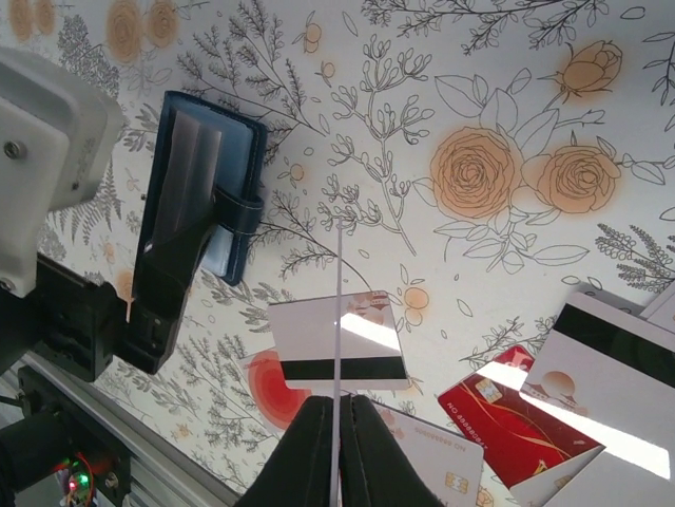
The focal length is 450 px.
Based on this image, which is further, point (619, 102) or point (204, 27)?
point (204, 27)

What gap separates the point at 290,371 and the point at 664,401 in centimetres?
18.9

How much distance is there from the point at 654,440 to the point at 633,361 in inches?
1.27

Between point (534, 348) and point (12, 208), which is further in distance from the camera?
point (534, 348)

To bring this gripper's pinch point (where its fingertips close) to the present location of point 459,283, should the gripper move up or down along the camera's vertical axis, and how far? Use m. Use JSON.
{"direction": "up", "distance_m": 0.021}

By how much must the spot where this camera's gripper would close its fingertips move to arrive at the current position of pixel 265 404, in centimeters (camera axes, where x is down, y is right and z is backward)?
(6.5, -4.9, -20.5)

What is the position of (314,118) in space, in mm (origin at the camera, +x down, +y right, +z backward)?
(-70, -12, -235)

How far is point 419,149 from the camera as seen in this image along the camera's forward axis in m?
0.208

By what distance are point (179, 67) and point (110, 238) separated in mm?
159

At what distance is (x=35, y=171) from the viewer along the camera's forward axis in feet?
0.468

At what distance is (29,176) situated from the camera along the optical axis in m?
0.143

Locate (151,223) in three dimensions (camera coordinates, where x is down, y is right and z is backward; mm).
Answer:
(-19, -117, -283)

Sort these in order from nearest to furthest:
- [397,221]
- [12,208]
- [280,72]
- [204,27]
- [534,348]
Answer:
1. [12,208]
2. [534,348]
3. [397,221]
4. [280,72]
5. [204,27]

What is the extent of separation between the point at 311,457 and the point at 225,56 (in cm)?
25.0

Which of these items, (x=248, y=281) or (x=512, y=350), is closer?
(x=512, y=350)

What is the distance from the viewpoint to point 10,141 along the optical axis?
0.449 ft

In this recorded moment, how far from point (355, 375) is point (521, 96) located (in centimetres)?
16.2

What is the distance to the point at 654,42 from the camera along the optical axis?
15.4 cm

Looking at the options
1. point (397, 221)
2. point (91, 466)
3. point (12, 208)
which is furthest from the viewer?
point (91, 466)

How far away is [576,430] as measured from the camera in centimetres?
19.1

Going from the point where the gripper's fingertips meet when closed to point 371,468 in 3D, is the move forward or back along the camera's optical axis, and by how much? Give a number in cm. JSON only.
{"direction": "back", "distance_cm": 3.3}

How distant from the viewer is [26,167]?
14.2 cm

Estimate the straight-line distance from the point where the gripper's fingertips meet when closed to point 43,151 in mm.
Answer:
123

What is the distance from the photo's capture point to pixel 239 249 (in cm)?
27.8

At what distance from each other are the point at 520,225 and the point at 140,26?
0.269m

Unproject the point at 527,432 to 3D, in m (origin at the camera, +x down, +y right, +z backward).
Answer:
(0.081, 0.087, -0.205)

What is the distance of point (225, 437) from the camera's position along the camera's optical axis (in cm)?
33.4
